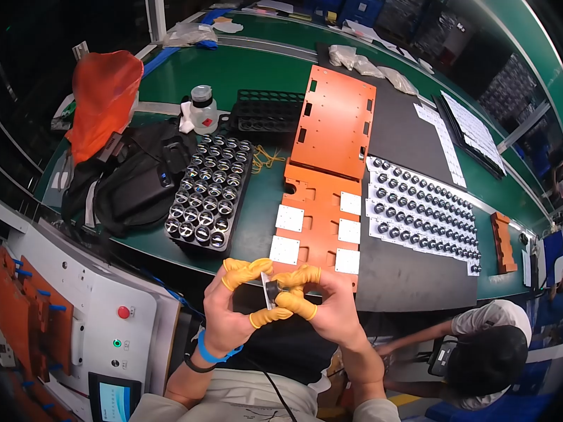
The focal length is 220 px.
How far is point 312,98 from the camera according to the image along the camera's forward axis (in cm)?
40.8

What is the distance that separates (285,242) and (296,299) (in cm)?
15.7

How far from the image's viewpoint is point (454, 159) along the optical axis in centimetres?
61.1

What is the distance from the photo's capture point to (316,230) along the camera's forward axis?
1.295 ft

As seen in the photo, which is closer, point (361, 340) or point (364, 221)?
point (361, 340)

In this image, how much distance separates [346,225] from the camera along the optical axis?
0.405 meters

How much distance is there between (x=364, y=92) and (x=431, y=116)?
1.714 feet

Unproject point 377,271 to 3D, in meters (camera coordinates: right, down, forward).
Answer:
(0.203, 0.128, 0.412)

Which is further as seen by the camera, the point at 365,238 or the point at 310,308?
the point at 365,238

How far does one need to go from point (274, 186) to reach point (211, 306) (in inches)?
11.46

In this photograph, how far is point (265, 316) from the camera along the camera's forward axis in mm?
222

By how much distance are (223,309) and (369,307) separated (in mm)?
305

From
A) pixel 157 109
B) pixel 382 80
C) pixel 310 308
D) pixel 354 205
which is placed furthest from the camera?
pixel 382 80

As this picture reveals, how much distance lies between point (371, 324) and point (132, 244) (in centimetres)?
96.1

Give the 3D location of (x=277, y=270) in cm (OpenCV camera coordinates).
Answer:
(-0.7, 9.8, 35.1)

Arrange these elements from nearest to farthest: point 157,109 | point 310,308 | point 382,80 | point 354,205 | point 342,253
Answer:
point 310,308 < point 342,253 < point 354,205 < point 157,109 < point 382,80

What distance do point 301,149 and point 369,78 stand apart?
579 mm

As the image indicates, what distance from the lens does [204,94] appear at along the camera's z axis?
37.5 cm

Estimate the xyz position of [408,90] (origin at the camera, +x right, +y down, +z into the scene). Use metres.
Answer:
(0.551, -0.518, 0.708)

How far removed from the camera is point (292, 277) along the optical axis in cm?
23.8

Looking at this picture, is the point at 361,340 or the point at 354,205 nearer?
the point at 361,340

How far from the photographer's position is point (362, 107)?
0.417 metres

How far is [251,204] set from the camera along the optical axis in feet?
1.417
